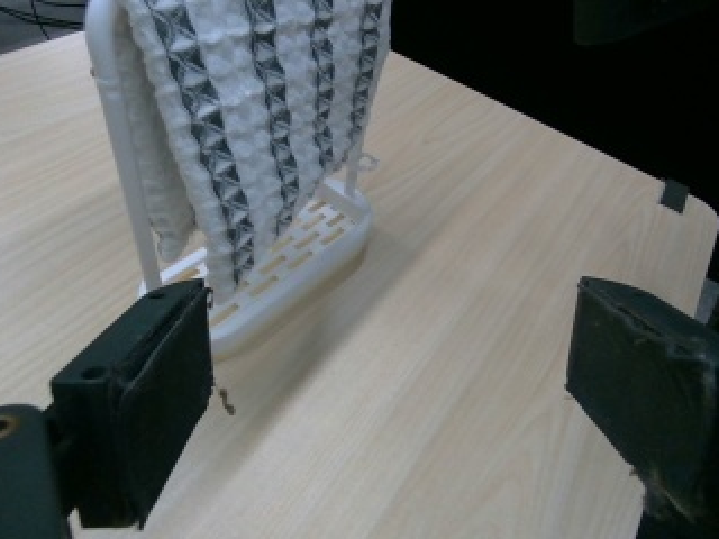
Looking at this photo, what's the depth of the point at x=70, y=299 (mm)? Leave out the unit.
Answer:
281
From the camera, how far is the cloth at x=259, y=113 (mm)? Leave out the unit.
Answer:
177
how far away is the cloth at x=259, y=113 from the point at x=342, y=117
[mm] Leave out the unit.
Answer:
71
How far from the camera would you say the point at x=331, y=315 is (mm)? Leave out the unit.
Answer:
305
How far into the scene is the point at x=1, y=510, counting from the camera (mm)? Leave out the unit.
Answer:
47
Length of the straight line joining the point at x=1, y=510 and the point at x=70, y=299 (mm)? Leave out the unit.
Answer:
269
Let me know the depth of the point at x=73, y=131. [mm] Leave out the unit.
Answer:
379
